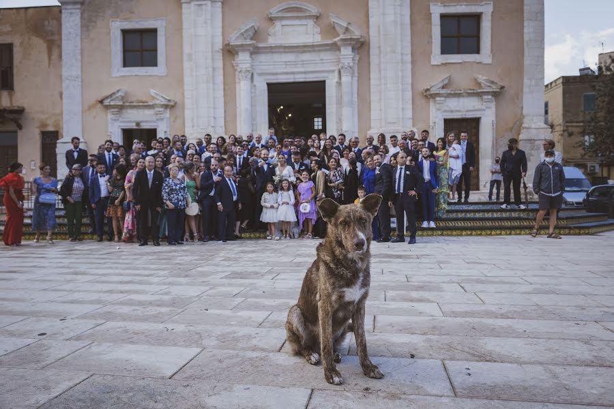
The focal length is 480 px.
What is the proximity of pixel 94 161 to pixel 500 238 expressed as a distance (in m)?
11.2

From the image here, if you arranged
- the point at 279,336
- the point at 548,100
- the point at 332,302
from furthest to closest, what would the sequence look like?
the point at 548,100 → the point at 279,336 → the point at 332,302

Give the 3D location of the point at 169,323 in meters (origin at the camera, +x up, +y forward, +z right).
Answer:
(-1.20, 4.79, -1.39)

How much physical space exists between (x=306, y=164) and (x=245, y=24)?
29.7 ft

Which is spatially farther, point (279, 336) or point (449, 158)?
point (449, 158)

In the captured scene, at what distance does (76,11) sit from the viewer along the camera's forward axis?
2016 centimetres

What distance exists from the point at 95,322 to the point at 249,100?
51.5ft

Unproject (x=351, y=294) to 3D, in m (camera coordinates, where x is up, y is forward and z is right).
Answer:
(-0.64, 3.40, 0.32)

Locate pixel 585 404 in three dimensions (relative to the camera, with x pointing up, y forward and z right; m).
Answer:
(-1.23, 2.93, 1.72)

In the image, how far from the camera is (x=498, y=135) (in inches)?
761

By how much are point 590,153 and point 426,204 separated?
83.2ft

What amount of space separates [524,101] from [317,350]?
727 inches

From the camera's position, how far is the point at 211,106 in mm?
19766

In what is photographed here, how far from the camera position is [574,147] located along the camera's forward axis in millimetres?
37344

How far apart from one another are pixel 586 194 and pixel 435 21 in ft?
31.3

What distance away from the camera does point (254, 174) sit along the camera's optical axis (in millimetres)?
13359

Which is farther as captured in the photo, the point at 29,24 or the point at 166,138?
the point at 29,24

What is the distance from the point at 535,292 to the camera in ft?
19.6

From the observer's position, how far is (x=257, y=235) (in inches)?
527

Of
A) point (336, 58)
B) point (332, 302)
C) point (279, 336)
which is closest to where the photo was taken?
point (332, 302)

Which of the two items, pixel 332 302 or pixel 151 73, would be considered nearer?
pixel 332 302

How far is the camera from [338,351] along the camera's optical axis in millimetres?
3863

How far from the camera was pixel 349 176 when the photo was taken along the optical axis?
12516 mm
